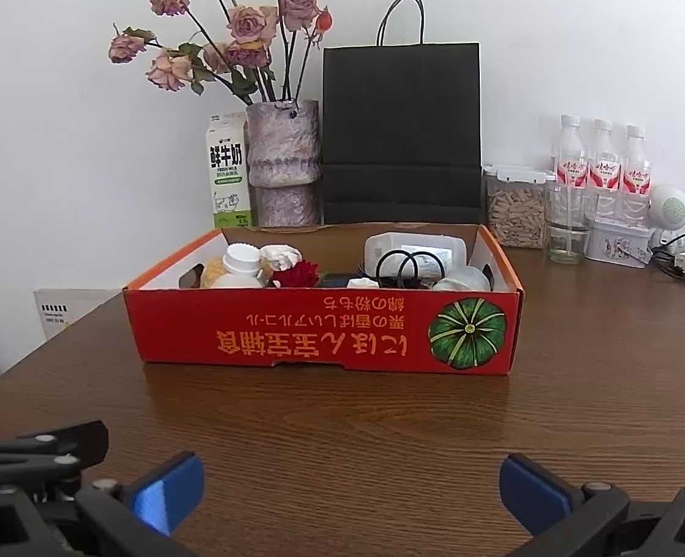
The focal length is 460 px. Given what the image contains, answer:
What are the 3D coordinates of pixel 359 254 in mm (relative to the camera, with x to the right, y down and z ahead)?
(20, -30, 559)

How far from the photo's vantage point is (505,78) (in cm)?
71.0

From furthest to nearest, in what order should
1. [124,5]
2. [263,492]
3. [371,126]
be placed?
[124,5]
[371,126]
[263,492]

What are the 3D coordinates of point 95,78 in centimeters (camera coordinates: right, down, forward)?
(-58.8, -50.4, 91.1)

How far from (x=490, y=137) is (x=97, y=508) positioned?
0.805 m

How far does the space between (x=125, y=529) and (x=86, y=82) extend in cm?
116.8

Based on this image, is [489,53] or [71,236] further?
[71,236]

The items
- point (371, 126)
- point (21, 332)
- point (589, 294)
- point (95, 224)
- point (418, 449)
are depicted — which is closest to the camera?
point (418, 449)

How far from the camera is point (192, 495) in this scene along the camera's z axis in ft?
0.350

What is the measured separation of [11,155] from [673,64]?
5.276 feet

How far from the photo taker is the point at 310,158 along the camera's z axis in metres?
0.757

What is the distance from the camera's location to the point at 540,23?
0.658 m

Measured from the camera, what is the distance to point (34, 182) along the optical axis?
1.056 meters

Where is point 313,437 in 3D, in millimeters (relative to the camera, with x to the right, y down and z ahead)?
(-19, 102, 283)

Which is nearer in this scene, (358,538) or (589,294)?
(358,538)

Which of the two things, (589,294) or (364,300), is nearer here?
(364,300)

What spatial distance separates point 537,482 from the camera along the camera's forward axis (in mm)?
98

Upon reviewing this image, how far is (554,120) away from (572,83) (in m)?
0.079

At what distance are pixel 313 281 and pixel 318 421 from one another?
17.5 cm

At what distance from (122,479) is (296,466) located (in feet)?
0.375

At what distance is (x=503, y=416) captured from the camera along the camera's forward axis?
29.2 centimetres

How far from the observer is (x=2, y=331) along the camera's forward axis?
4.287 feet

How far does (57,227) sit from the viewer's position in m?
1.080
